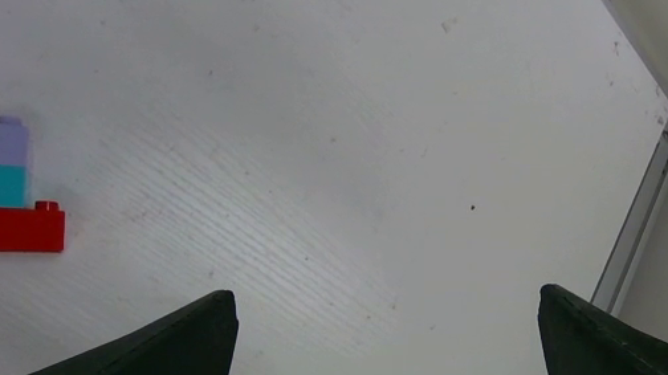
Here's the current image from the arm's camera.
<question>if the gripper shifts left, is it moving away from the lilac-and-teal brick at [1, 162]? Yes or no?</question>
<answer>No</answer>
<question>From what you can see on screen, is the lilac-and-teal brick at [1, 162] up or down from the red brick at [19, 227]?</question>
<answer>up</answer>
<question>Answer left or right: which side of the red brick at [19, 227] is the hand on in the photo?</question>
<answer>right</answer>
